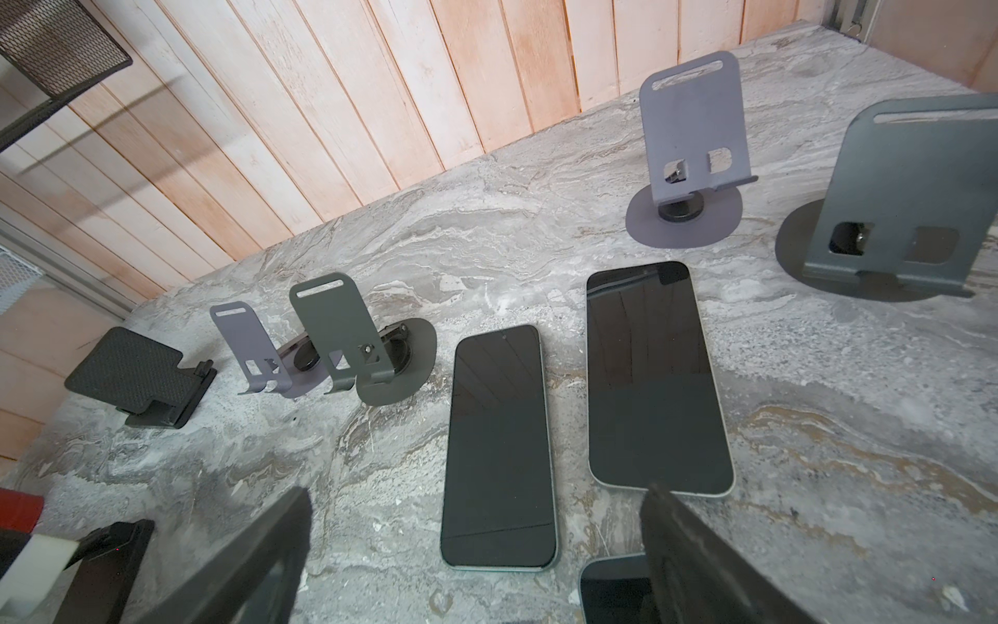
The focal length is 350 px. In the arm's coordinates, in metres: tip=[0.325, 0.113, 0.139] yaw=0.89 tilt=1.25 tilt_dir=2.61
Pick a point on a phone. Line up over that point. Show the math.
Phone: pixel (497, 525)
Where the gripper would land: (571, 573)
Offset right in the picture ~ -0.038 m
Offset up in the picture ~ 0.023 m
Picture right, in the arm's axes = (cos(yaw), sin(yaw)) = (cos(0.89), sin(0.89)) = (0.629, 0.777)
Picture up, in the arm's axes = (-sin(yaw), cos(yaw)) = (-0.777, 0.629)
Move = offset right * picture right + offset up * picture up = -0.038 * (0.629, 0.777) + 0.023 * (-0.777, 0.629) = (-0.042, -0.015) m
Target = tip + move = (0.325, 0.113) + (-0.042, -0.015) = (0.283, 0.098) m
Length of the move = sqrt((-0.042)**2 + (-0.015)**2) = 0.045 m
Lined up before the move (within 0.02 m)? 0.045 >= 0.02, so no
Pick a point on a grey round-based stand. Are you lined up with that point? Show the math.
Grey round-based stand: pixel (660, 232)
Where the gripper would land: (571, 573)
Offset right in the picture ~ 0.116 m
Offset up in the picture ~ 0.208 m
Picture right, in the arm's axes = (cos(yaw), sin(yaw)) = (cos(0.89), sin(0.89)) = (0.629, 0.777)
Picture up, in the arm's axes = (-sin(yaw), cos(yaw)) = (-0.777, 0.629)
Move = offset right * picture right + offset up * picture up = 0.116 * (0.629, 0.777) + 0.208 * (-0.777, 0.629) = (-0.089, 0.221) m
Target = tip + move = (0.325, 0.113) + (-0.089, 0.221) = (0.236, 0.334) m
Length of the move = sqrt((-0.089)**2 + 0.221**2) = 0.238 m
Lined up (within 0.02 m)? 0.238 >= 0.02, so no
